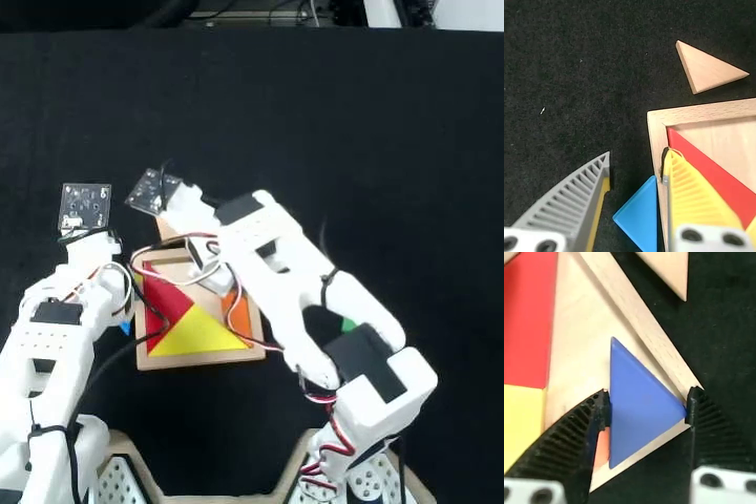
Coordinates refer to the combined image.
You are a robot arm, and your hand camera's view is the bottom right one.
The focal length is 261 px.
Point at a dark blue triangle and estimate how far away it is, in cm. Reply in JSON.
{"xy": [633, 415], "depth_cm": 12.3}
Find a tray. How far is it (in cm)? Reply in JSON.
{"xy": [641, 316], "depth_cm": 12.4}
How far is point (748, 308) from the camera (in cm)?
12.9
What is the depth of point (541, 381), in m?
0.128
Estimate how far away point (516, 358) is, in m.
0.124
